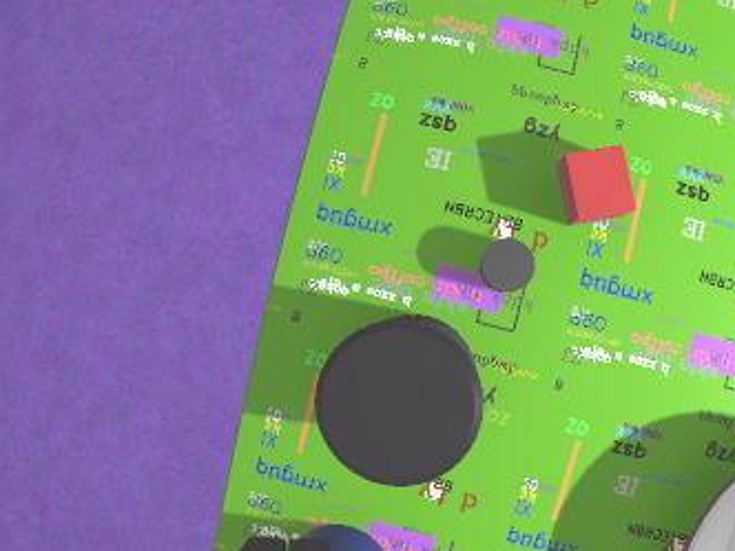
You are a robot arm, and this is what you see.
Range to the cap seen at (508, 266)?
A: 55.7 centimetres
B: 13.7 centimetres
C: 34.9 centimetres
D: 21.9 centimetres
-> C
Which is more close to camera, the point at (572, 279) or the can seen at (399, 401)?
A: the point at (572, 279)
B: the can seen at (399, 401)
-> B
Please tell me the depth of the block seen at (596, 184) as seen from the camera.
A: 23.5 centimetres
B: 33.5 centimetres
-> B
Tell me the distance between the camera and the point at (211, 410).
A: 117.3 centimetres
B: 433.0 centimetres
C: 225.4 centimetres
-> A
